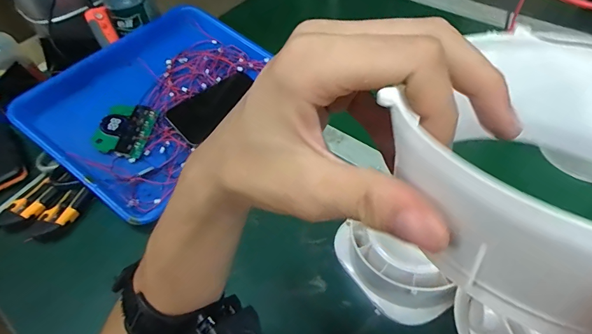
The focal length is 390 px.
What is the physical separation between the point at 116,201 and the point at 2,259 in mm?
144

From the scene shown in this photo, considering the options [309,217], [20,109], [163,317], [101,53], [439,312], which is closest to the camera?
[309,217]

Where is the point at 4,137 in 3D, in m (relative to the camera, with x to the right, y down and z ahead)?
(-0.410, -0.041, 0.551)

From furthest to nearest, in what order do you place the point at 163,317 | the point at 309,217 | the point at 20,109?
1. the point at 20,109
2. the point at 163,317
3. the point at 309,217

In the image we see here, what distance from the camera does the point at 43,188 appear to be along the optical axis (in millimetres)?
504

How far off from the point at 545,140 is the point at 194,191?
175 mm

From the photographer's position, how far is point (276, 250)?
1.435ft

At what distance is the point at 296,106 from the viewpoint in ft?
0.487

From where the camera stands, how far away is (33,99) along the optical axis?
50.7 cm

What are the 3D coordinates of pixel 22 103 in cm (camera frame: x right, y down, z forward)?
(-34.7, -8.0, 49.7)

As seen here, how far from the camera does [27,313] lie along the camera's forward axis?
414 mm

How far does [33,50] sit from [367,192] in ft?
2.765

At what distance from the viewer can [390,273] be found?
14.72 inches

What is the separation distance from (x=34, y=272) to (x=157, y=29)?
0.386 m

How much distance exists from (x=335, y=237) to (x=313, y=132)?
1.017 feet

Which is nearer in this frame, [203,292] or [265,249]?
[203,292]

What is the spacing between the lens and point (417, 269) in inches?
14.53

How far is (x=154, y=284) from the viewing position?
0.774ft

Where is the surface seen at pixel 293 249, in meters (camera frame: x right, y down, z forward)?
(-0.003, 0.092, 0.439)

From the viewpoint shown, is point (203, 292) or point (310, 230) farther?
point (310, 230)

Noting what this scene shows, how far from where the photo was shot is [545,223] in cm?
8.8

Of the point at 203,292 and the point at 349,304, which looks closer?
the point at 203,292

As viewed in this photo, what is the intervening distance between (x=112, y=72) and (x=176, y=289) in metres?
0.453
